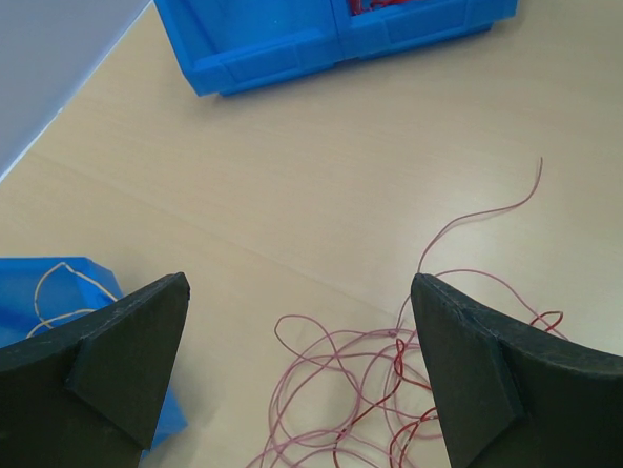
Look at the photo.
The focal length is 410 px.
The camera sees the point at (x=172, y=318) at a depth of 137 millimetres.
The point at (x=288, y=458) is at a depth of 269 millimetres.
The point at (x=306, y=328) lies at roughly 305 millimetres from the camera.
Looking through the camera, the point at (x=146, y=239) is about 385 millimetres away.
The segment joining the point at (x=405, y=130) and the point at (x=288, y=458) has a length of 273 millimetres.
